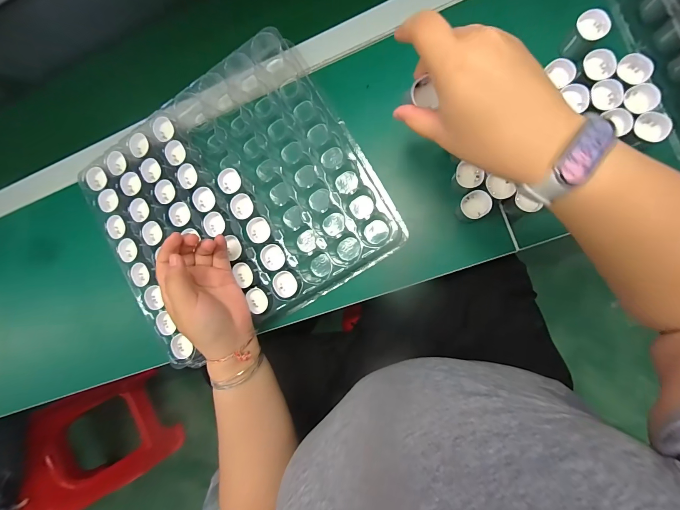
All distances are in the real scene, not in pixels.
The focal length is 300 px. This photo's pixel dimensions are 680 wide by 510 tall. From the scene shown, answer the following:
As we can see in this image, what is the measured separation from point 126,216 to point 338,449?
1.210 ft

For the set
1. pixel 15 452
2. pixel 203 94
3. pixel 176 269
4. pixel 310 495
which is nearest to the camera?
pixel 310 495

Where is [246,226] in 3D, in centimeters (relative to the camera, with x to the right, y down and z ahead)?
(-11.1, -3.4, 36.3)

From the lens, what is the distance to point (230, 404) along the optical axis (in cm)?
33.2

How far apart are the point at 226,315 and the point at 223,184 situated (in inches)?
6.51

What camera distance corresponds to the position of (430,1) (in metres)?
0.375

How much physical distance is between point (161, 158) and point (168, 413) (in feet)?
3.937

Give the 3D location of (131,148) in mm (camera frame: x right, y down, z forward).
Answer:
(-269, -137, 393)

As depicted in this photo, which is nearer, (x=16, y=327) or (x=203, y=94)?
(x=203, y=94)

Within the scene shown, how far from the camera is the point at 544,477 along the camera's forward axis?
15.3cm

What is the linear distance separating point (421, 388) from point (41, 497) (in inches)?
44.76

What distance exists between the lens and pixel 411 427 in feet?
0.729

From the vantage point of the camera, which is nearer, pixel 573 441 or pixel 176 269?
pixel 573 441

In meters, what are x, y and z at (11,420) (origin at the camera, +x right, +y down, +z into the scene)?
(-0.795, 0.399, 0.734)

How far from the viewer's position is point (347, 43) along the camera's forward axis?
38.6 centimetres

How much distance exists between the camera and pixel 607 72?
1.012 feet

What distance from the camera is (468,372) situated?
25.3 centimetres

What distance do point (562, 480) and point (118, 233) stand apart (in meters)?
0.495

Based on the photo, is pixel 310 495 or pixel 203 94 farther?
pixel 203 94

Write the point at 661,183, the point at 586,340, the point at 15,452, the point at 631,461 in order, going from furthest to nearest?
the point at 586,340 → the point at 15,452 → the point at 661,183 → the point at 631,461

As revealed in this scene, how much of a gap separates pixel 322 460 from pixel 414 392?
101 mm

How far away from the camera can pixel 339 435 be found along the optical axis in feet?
0.867

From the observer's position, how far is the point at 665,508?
4.74 inches
